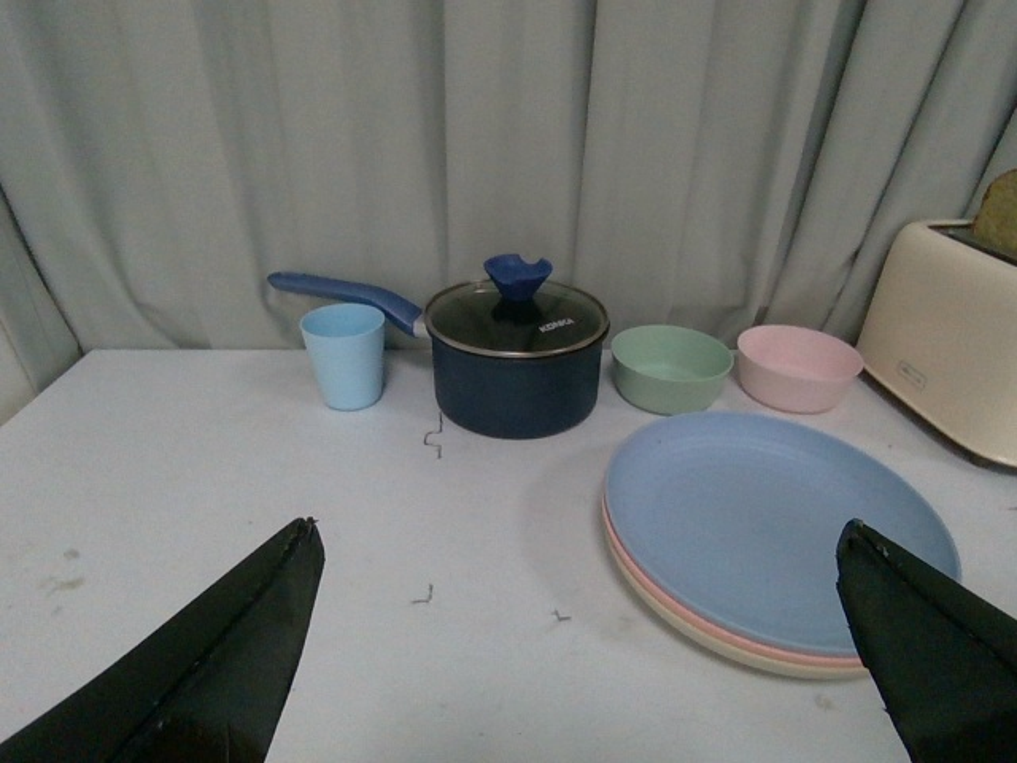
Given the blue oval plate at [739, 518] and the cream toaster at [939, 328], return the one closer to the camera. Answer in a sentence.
I'd say the blue oval plate.
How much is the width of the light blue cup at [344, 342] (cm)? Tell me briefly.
6.4 centimeters wide.
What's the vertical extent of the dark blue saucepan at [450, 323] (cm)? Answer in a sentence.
It stands 13.7 centimeters high.
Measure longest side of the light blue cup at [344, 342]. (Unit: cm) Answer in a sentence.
That's around 10.2 centimeters.
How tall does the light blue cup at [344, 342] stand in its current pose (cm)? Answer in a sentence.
It's 8.5 centimeters tall.
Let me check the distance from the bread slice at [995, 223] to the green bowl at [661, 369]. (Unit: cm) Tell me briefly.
Estimated: 32.6 centimeters.
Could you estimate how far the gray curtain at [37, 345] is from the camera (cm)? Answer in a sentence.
It's 62.6 centimeters away.
